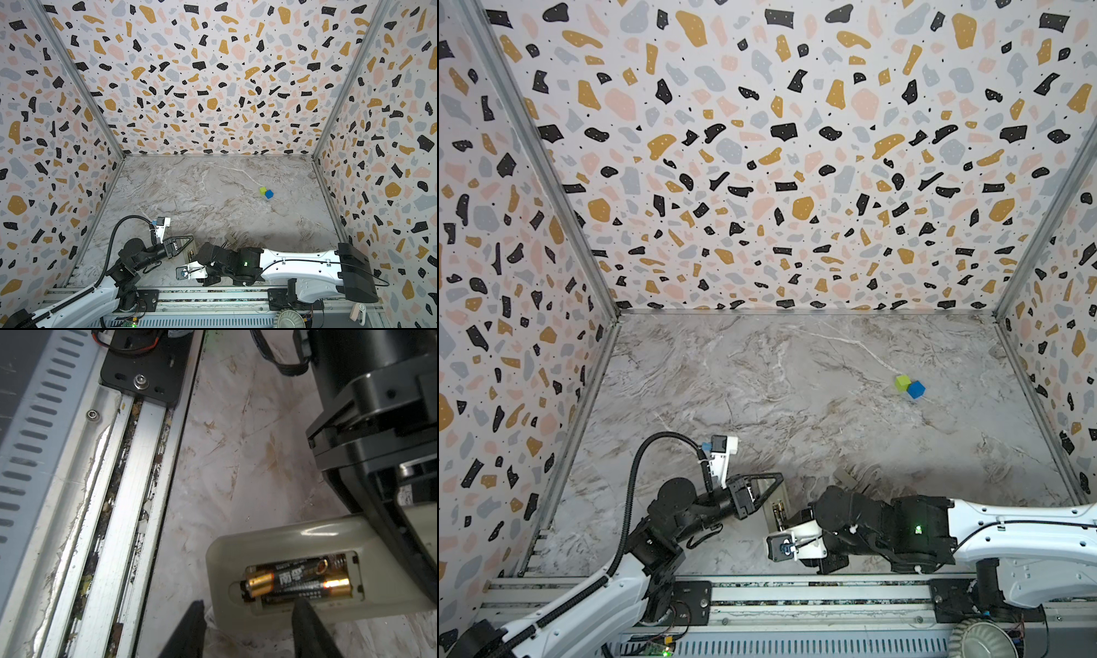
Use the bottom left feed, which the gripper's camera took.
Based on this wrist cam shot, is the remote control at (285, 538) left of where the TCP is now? no
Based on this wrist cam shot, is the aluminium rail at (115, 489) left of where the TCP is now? yes
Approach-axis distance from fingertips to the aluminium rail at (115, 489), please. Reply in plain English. To be level with the aluminium rail at (115, 489), the gripper must still advance 0.128 m.
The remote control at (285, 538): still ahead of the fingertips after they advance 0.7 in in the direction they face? yes
